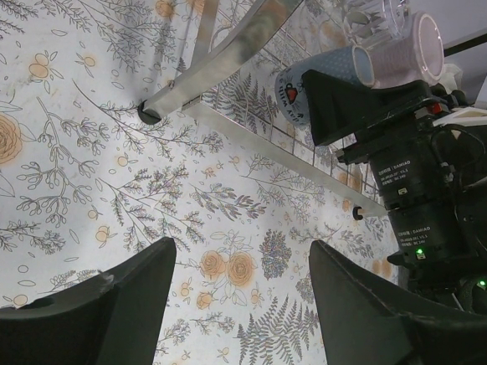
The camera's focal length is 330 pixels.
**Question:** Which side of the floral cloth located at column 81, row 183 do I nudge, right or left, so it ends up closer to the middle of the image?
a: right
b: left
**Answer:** b

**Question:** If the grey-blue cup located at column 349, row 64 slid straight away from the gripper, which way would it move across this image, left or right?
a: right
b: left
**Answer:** a

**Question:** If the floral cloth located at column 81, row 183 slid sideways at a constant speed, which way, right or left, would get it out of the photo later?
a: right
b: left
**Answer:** a

